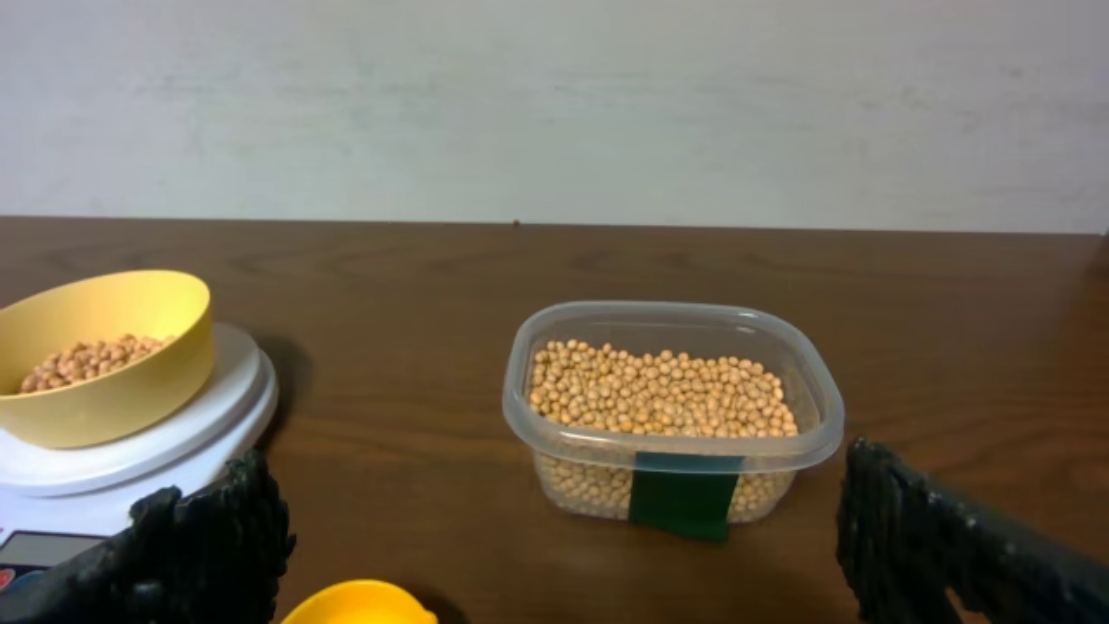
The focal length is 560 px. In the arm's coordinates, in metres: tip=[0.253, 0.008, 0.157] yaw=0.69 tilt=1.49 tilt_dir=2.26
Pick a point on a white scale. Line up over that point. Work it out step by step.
White scale: pixel (71, 491)
Spot straight below the gripper: below the image
Offset right in the image ≈ -0.236 m
Offset up in the image ≈ 0.129 m
Image right, in the arm's axes = (cos(yaw), sin(yaw)) = (cos(0.69), sin(0.69)) = (0.771, 0.637)
Image up, in the arm's axes = (-sin(yaw), cos(yaw)) = (-0.637, 0.771)
Move = offset right × image right + offset up × image up = -0.236 × (0.771, 0.637) + 0.129 × (-0.637, 0.771) = (-0.264, -0.051) m
New position = tip + move = (0.253, 0.008) + (-0.264, -0.051) = (-0.011, -0.043) m
Distance to move = √((-0.264)² + (-0.051)²) = 0.269 m
Already lined up (within 0.02 m)? 0.269 ≥ 0.02, so no
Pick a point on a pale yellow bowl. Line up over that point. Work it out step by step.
Pale yellow bowl: pixel (136, 302)
Spot straight below the gripper: below the image
Offset right in the image ≈ -0.254 m
Offset up in the image ≈ 0.231 m
Image right, in the arm's axes = (cos(yaw), sin(yaw)) = (cos(0.69), sin(0.69)) = (0.771, 0.637)
Image up, in the arm's axes = (-sin(yaw), cos(yaw)) = (-0.637, 0.771)
Move = offset right × image right + offset up × image up = -0.254 × (0.771, 0.637) + 0.231 × (-0.637, 0.771) = (-0.343, 0.016) m
New position = tip + move = (0.253, 0.008) + (-0.343, 0.016) = (-0.090, 0.024) m
Distance to move = √((-0.343)² + 0.016²) = 0.343 m
Already lined up (within 0.02 m)? 0.343 ≥ 0.02, so no
